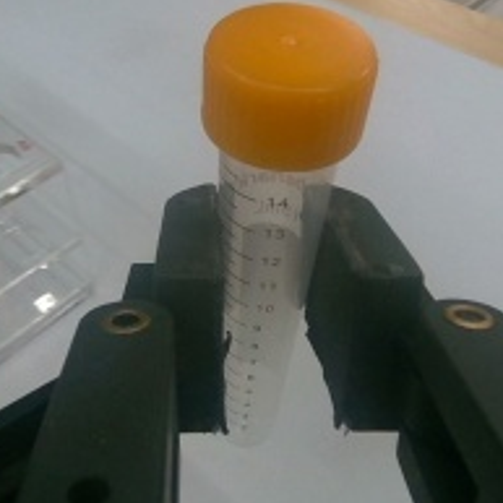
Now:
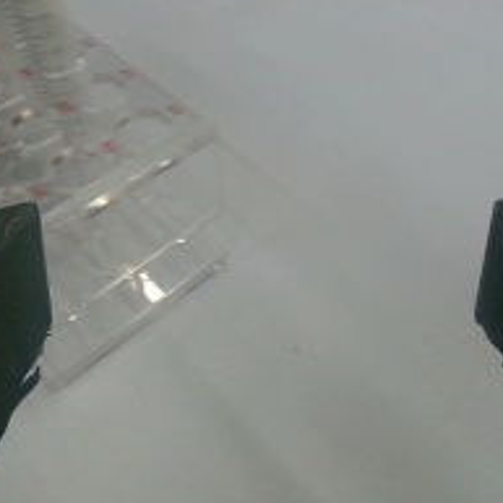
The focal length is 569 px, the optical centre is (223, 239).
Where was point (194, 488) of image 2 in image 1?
out of view
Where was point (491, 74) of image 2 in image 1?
hidden
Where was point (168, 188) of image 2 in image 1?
[43, 222]
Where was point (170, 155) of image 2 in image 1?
[18, 184]
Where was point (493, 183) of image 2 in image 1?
hidden
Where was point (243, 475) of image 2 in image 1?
hidden
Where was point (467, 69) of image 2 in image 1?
hidden
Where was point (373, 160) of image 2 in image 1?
hidden
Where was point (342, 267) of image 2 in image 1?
hidden
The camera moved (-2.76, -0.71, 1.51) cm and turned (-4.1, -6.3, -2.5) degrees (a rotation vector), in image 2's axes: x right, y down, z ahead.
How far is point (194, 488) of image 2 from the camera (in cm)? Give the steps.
Same point in image 1: out of view, so can't triangulate
Depth: about 17.5 cm
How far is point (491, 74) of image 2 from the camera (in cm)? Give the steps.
Same point in image 1: hidden, so can't triangulate
Depth: about 28.7 cm
